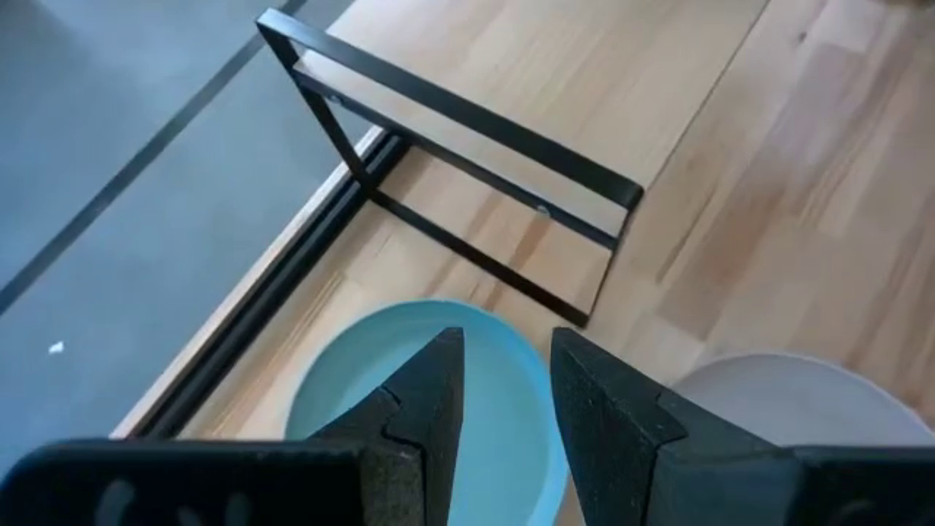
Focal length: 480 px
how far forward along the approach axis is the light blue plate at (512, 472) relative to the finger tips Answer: About 143 millimetres
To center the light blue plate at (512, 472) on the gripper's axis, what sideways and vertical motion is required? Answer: 16 millimetres to the right, 172 millimetres down
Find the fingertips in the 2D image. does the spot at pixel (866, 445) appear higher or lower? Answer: Lower
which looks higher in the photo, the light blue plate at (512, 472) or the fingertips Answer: The fingertips
